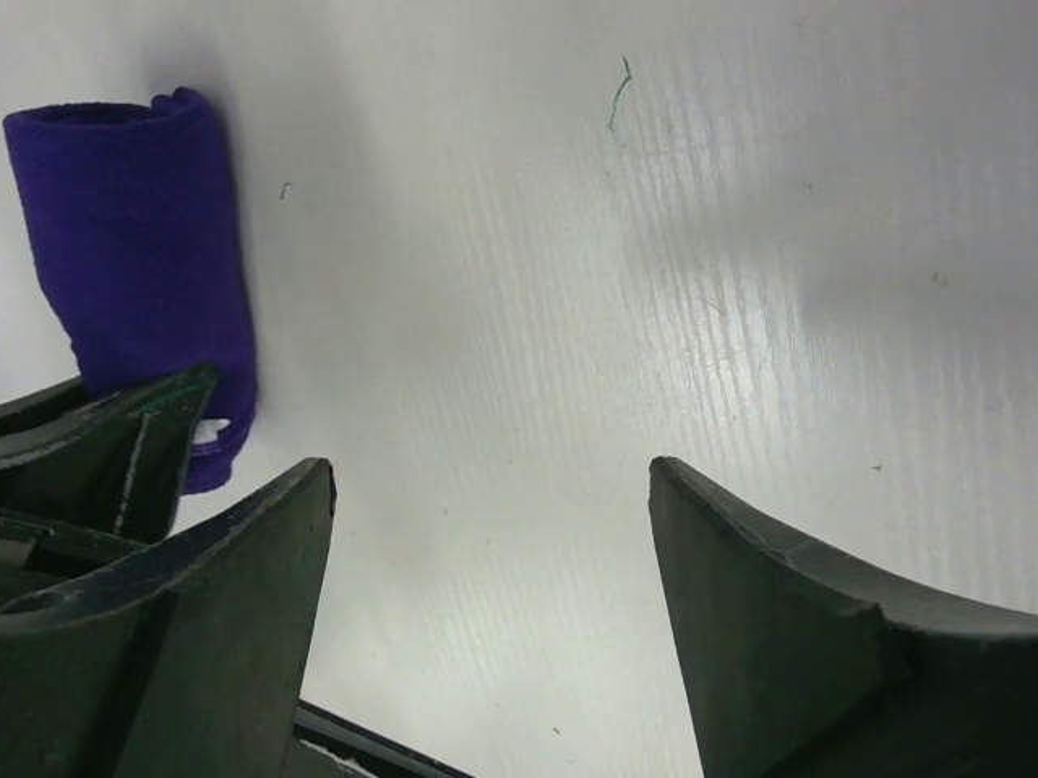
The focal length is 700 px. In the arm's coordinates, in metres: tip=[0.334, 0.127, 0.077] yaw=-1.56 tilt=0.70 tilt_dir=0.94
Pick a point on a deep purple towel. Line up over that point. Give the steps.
Deep purple towel: at (119, 166)
Spot straight below the gripper: (629, 353)
Gap right in the picture ≈ -0.168 m
Gap up in the picture ≈ 0.043 m
Picture right, in the arm's axes = (cos(yaw), sin(yaw)) = (cos(-1.56), sin(-1.56)) = (0.011, -1.000)
Picture up, in the arm's axes = (-sin(yaw), cos(yaw)) = (1.000, 0.011)
Move = gap right × picture right + gap up × picture up = -0.168 × (0.011, -1.000) + 0.043 × (1.000, 0.011) = (0.041, 0.168) m
Goal = tip + move = (0.334, 0.127) + (0.041, 0.168) = (0.375, 0.295) m
Distance to move = √(0.041² + 0.168²) = 0.173 m
Lined up before the move (within 0.02 m)? 0.173 ≥ 0.02, so no
